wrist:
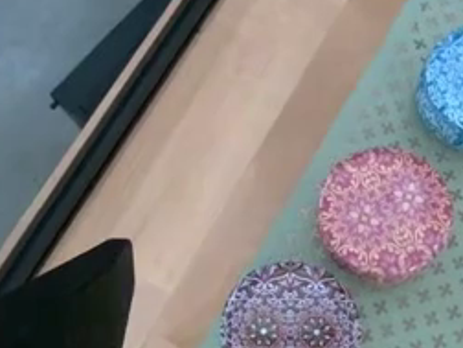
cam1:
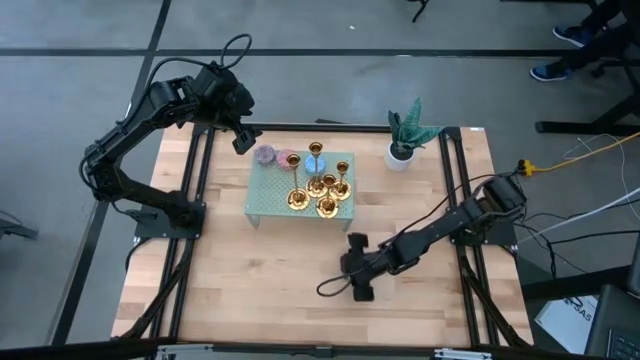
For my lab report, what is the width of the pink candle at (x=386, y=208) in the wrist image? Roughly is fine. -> approx. 6 cm
